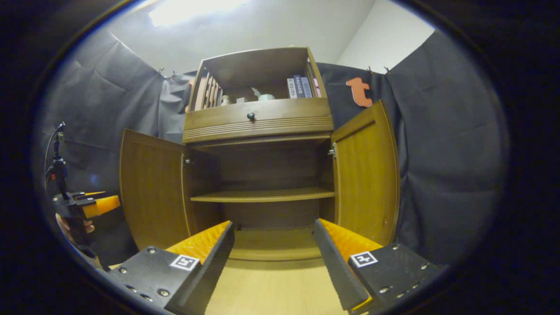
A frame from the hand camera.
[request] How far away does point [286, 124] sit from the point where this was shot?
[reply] Estimated at 59.0 cm.
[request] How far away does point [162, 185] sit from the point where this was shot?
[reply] Estimated at 41.5 cm.
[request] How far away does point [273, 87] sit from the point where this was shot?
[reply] Estimated at 106.8 cm.
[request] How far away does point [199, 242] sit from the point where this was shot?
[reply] Estimated at 9.2 cm.
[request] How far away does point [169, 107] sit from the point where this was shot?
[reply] Estimated at 97.7 cm.
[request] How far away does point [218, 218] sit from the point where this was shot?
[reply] Estimated at 81.9 cm.
